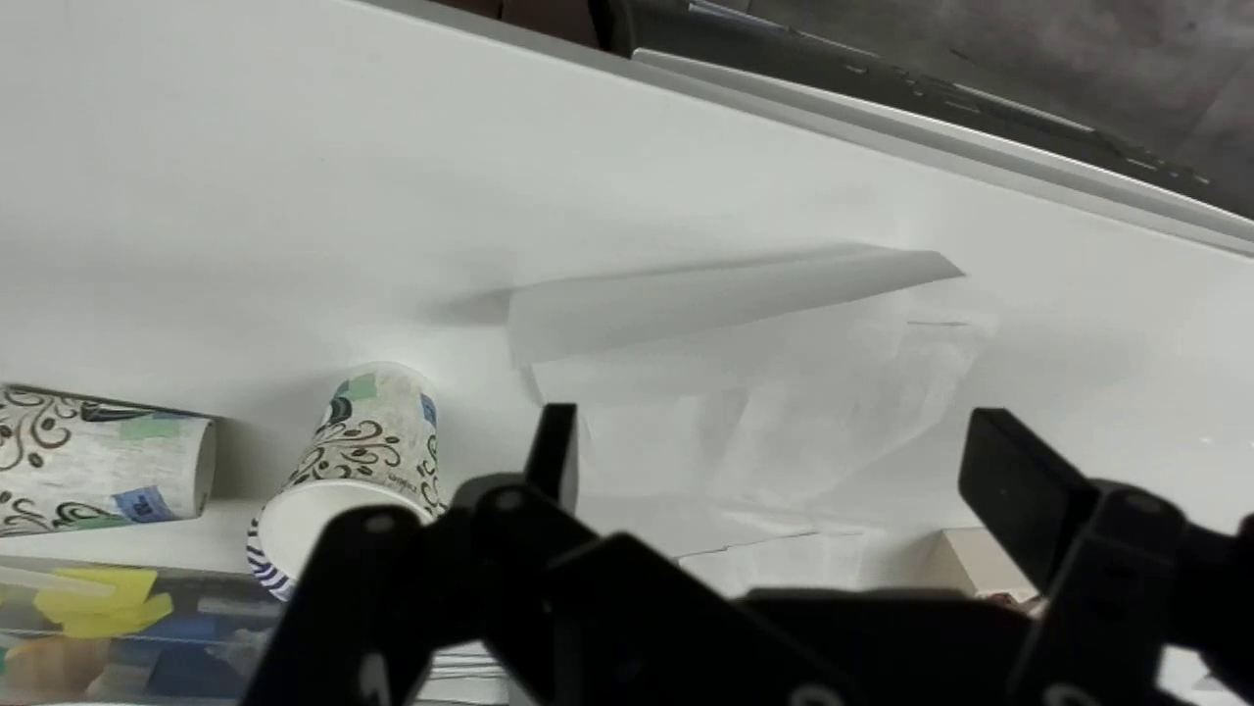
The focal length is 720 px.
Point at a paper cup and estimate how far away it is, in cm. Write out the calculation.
Position in the image: (106, 462)
Opposite edges: (107, 401), (107, 527)
Apparent size = 527 - 401 = 126 px
Real size ≈ 7.0 cm
Distance from the camera = focal length · real size / apparent size = 720 · 7.0 / 126 = 40.0 cm
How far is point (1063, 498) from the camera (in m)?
0.124
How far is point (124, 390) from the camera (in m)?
0.429
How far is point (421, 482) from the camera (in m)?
0.372
